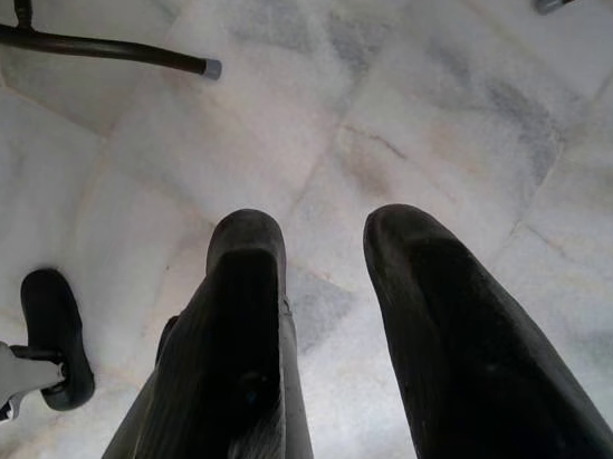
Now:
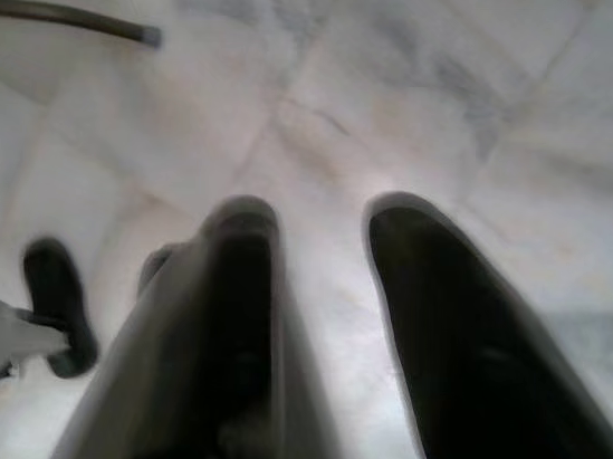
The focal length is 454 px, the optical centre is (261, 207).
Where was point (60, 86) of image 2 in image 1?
[122, 118]
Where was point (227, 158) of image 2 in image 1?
[286, 184]
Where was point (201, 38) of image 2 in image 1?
[258, 69]
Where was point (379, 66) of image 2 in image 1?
[433, 91]
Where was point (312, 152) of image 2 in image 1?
[370, 176]
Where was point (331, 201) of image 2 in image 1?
hidden
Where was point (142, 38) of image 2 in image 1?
[200, 70]
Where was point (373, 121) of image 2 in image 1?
[429, 144]
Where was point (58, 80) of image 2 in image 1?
[119, 113]
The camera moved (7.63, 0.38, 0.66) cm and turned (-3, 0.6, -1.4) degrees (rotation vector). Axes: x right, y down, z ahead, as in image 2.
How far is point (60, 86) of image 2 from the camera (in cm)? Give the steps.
Match in image 1: (122, 118)
Lens distortion: small
Corrected for the turn = (122, 118) rotated by (3, -0.6, 1.4) degrees = (118, 89)
Shift in x = 118 - 60 = 58 px
Pixels from centre = 118 - 261 = -143 px
Depth = (focal length * move right - pixels from centre * move ahead) / shift = (454 * 7.63 - (-143) * 0.66) / 58 = (3464.02 - (-94.38)) / 58 = 3558.4 / 58 = 61.4 cm
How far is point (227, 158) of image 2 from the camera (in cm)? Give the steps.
Match in image 1: (286, 184)
Lens distortion: small
Corrected for the turn = (286, 184) rotated by (3, -0.6, 1.4) degrees = (282, 161)
Shift in x = 282 - 227 = 55 px
Pixels from centre = 282 - 261 = 21 px
Depth = (focal length * move right - pixels from centre * move ahead) / shift = (454 * 7.63 - 21 * 0.66) / 55 = (3464.02 - 13.86) / 55 = 3450.16 / 55 = 62.7 cm
